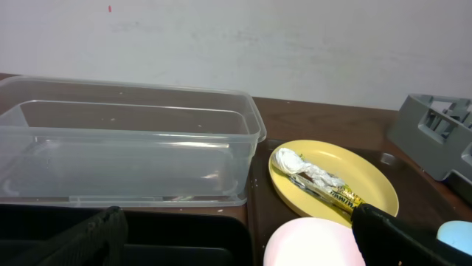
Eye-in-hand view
Could the fingertips reach the yellow plate @ (338,161) only by traveling more than 20 cm in a straight line? yes
Horizontally in the photo, is the path from the yellow plate @ (338,161) to the dark brown serving tray @ (426,210) to the right or to the left? right
Which way, up or down in the image, would the yellow plate @ (338,161) have to slide to end up at the dark brown serving tray @ (426,210)? down
Will moving the gripper forward by 10 cm overshoot the dark brown serving tray @ (426,210) at the fingertips? no
